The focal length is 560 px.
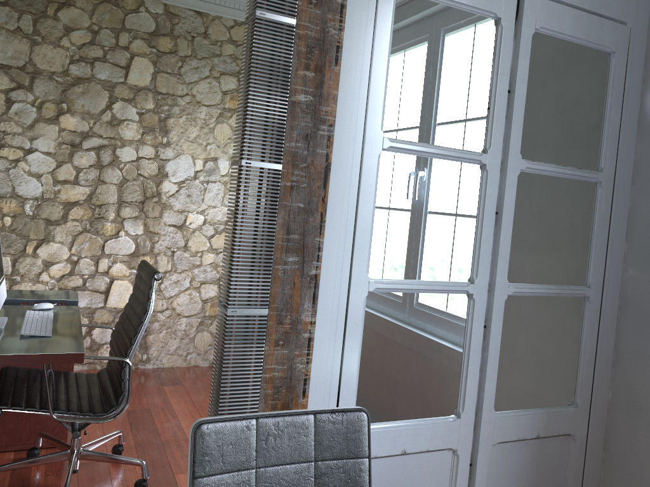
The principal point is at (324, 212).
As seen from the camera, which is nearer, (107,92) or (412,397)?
(412,397)

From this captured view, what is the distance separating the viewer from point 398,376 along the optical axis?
5.81 feet

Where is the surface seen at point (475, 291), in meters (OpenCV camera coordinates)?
(0.50, 0.26, 1.86)

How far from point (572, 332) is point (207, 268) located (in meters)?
3.03

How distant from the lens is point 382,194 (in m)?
1.71

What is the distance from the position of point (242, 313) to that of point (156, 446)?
1946 millimetres

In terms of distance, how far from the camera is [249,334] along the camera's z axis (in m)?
1.52

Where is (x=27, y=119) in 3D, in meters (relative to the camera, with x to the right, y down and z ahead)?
(-2.06, -0.64, 3.89)

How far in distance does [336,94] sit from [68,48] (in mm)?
3120

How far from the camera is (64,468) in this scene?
8.91 ft

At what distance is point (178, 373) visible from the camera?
4.26 metres

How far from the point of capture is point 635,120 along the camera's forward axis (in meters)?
2.15

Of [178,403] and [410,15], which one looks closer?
[410,15]

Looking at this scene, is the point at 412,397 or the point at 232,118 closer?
the point at 412,397

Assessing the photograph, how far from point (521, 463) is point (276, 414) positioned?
120 centimetres

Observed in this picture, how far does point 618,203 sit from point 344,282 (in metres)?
1.18

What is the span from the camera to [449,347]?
1851 mm

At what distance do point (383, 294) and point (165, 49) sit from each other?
10.6 ft

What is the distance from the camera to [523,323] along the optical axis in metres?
1.98

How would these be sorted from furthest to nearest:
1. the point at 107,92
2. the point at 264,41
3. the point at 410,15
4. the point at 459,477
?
the point at 107,92 > the point at 459,477 > the point at 410,15 > the point at 264,41

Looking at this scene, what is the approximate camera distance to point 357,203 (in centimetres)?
166

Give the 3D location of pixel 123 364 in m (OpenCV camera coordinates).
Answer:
(-0.86, 0.65, 2.41)

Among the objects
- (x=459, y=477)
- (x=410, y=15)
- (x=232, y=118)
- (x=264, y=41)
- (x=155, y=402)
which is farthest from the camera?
(x=232, y=118)
